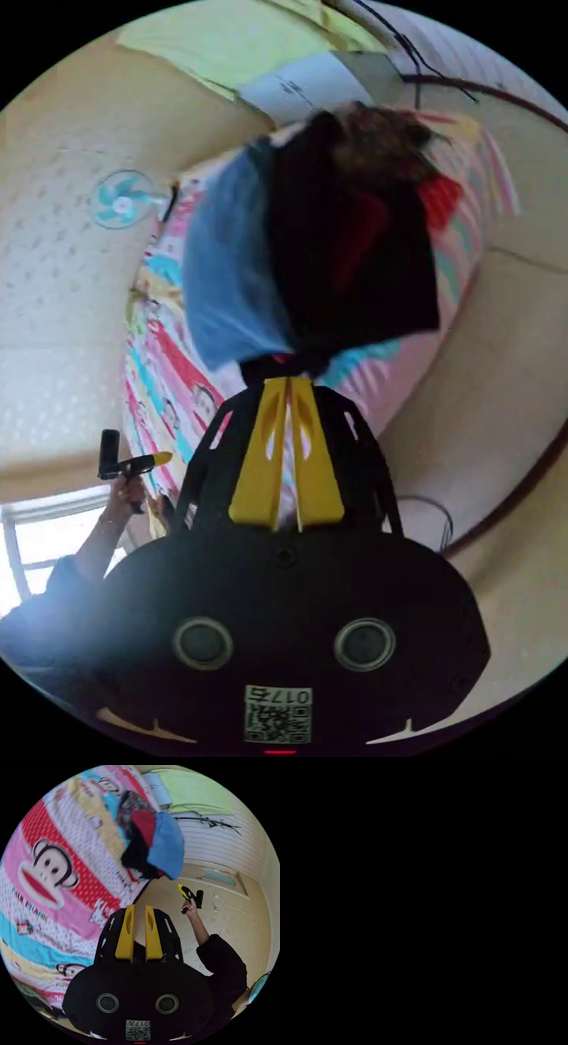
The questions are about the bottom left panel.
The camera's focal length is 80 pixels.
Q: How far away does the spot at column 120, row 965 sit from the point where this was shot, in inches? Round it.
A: The spot at column 120, row 965 appears at a camera distance of 2 in.
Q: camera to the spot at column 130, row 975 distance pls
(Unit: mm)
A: The spot at column 130, row 975 appears at a camera distance of 43 mm.
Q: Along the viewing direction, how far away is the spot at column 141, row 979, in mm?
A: The spot at column 141, row 979 lies at roughly 41 mm from the camera.
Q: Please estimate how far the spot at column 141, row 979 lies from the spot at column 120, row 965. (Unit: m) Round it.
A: The spot at column 141, row 979 and the spot at column 120, row 965 are 0.02 m apart.
